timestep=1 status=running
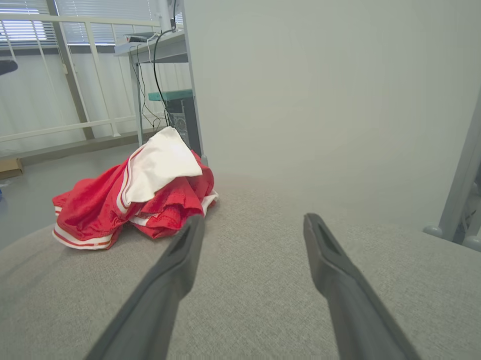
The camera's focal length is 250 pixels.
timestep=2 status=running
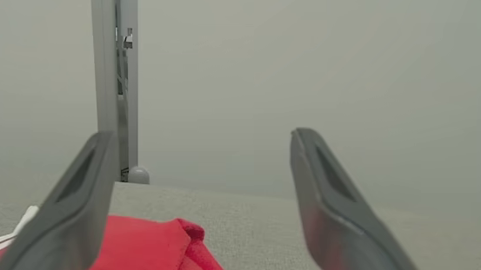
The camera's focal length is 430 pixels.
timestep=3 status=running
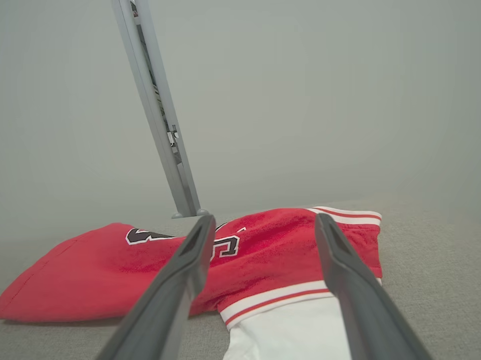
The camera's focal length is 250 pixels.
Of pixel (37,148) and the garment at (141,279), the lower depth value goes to the garment at (141,279).
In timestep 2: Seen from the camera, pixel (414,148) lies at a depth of 745 millimetres.
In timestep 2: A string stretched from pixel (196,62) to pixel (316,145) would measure 632 millimetres.
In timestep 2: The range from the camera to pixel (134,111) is 754 millimetres.
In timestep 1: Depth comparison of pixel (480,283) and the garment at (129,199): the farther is the garment at (129,199).
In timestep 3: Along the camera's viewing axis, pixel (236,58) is 616 millimetres out.
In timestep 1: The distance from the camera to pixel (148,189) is 339 millimetres.
